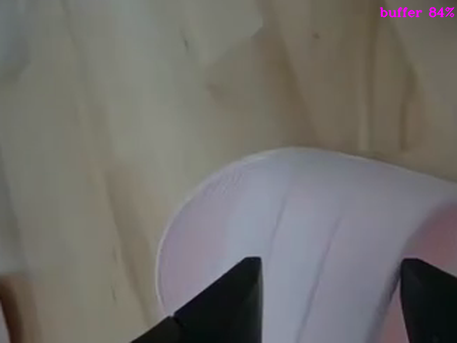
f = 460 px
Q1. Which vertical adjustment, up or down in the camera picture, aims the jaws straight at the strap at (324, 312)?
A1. Down.

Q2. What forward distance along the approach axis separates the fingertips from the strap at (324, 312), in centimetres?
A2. 2.0 centimeters.

